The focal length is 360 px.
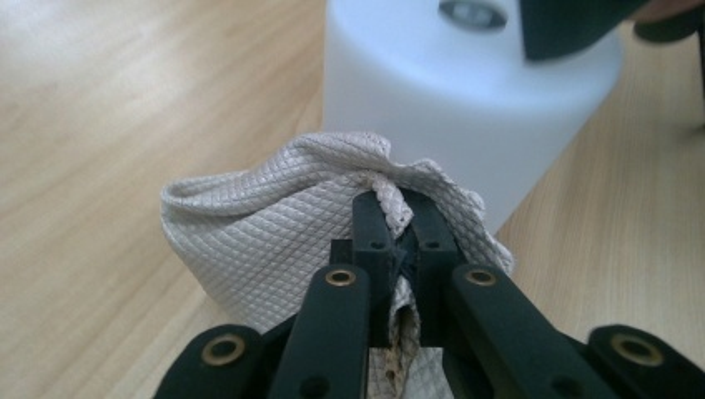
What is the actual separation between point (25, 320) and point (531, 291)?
235mm

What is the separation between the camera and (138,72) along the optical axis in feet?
0.82

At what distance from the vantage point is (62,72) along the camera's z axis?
0.24m

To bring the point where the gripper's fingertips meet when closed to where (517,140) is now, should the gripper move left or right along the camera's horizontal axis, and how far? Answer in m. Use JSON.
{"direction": "right", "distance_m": 0.033}

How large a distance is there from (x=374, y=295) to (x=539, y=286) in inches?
5.67

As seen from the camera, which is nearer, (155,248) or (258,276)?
(258,276)

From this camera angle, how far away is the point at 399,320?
0.271 feet

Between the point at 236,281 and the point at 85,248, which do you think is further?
the point at 85,248

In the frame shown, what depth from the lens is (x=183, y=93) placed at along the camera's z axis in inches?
9.53

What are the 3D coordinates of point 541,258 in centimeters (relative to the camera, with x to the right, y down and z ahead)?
(10.2, 3.2, 19.5)

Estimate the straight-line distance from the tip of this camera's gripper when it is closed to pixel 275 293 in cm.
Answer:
4.3

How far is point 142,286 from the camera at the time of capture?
168mm

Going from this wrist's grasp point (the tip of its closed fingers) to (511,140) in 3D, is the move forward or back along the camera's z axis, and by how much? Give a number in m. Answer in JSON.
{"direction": "back", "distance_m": 0.021}

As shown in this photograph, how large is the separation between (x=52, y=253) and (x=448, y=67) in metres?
0.20

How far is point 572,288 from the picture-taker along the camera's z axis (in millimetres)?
187

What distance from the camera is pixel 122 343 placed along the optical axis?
0.15 metres

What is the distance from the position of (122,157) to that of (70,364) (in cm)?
11.3

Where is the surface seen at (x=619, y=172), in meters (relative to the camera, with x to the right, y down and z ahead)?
(0.176, -0.018, 0.237)

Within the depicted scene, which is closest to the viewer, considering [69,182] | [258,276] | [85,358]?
[258,276]

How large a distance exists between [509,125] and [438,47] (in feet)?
0.09

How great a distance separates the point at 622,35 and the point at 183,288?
1.374 ft

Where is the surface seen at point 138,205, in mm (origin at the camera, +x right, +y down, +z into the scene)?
(-114, 3, 192)

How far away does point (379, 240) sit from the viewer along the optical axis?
0.08m

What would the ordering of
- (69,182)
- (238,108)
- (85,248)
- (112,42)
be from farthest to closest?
(112,42) → (238,108) → (69,182) → (85,248)

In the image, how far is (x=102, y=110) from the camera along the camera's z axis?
227mm

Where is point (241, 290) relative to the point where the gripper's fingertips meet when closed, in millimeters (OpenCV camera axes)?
(-47, 23, 7)

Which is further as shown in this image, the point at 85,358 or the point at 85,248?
the point at 85,248
